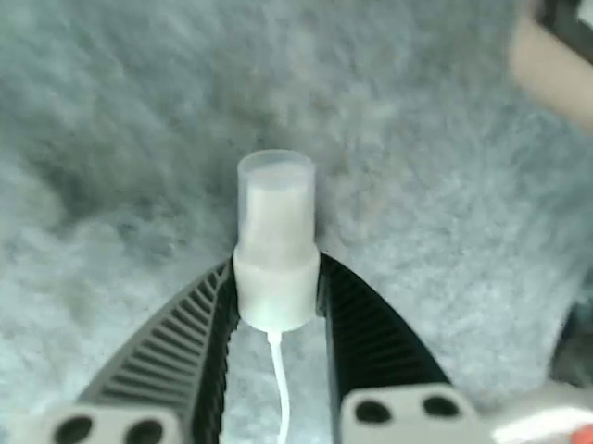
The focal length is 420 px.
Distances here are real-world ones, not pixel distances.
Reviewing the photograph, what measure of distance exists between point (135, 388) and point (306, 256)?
0.171 feet

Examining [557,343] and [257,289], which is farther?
[557,343]

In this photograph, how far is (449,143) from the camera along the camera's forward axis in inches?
4.56

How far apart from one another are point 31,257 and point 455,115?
0.410ft

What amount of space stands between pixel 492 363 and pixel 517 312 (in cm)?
2.8

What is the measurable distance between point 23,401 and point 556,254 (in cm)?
20.0

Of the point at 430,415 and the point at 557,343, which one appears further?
the point at 557,343

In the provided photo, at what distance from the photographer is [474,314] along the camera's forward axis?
15.4cm

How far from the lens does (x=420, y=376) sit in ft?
0.27

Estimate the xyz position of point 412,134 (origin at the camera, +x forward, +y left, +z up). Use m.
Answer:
(0.112, -0.031, 0.024)

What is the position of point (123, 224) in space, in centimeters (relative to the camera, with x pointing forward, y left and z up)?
(11.8, 4.8, 0.0)

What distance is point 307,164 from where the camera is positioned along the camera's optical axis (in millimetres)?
108

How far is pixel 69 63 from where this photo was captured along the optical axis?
9.3 centimetres

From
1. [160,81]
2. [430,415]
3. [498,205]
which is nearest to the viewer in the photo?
[430,415]

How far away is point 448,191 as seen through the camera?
12.4 centimetres

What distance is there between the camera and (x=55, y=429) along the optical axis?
69 millimetres

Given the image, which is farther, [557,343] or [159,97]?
[557,343]

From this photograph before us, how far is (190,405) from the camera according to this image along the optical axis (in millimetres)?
78

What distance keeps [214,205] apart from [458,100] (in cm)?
7.1

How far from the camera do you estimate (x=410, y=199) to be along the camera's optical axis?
12.4 centimetres

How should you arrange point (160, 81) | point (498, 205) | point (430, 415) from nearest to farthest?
point (430, 415) → point (160, 81) → point (498, 205)

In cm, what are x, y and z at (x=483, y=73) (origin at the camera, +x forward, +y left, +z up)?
(10.6, -4.7, 3.8)

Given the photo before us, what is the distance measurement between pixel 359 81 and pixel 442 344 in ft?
0.35
